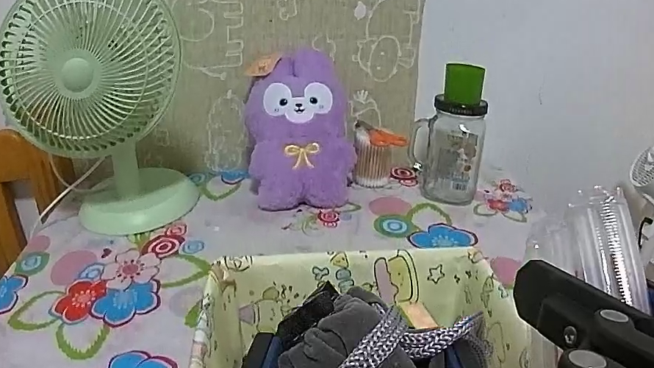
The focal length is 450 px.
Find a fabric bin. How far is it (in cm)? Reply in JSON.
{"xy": [250, 294], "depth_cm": 31.2}
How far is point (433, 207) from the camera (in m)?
0.605
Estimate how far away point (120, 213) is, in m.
0.510
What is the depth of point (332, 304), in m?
0.121
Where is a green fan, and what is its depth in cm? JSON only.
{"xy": [87, 51], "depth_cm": 35.9}
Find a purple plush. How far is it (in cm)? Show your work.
Location: (295, 114)
Opposite edges: (249, 132), (344, 125)
Size in pixels = √((344 − 249)² + (132 − 125)²) = 95 px
True size ≈ 12.5 cm
Depth = focal length × true size / size in pixels = 450 × 12.5 / 95 = 59.2 cm
